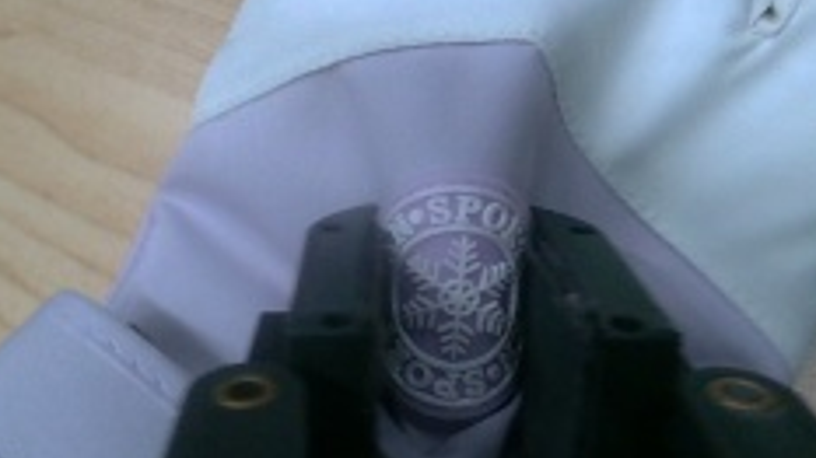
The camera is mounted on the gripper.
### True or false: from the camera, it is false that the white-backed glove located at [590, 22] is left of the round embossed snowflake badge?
true

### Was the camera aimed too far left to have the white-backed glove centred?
yes

